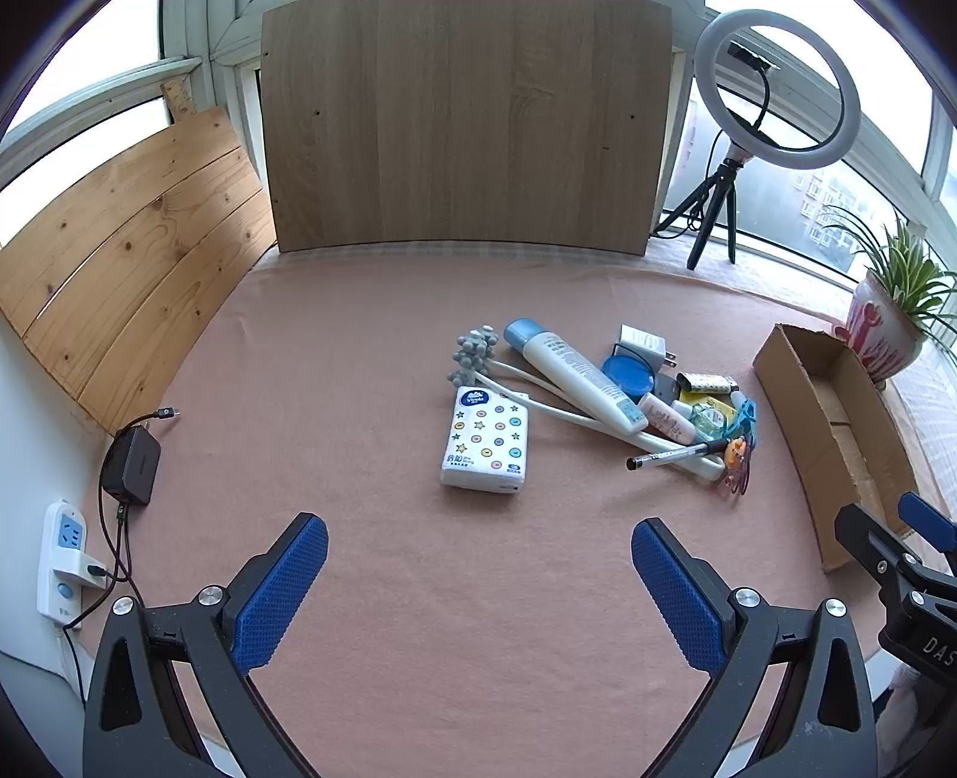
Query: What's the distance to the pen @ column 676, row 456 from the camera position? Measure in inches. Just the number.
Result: 9.6
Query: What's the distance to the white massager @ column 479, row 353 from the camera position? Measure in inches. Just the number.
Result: 11.1
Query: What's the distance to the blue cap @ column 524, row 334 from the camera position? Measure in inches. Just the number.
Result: 12.3
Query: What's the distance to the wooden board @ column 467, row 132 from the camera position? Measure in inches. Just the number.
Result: 14.6
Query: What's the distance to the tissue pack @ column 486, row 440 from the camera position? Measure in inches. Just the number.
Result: 9.7
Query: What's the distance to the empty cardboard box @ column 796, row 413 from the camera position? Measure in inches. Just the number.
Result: 10.4
